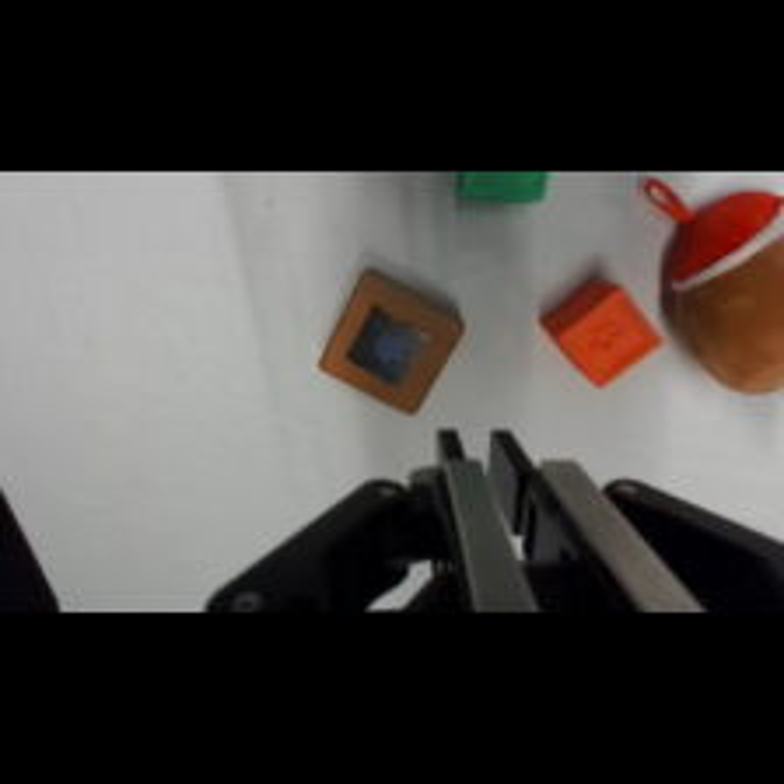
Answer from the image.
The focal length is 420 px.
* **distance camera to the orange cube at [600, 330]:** 31.4 centimetres.
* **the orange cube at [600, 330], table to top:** 5.0 centimetres.
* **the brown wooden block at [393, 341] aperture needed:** 8.9 centimetres.
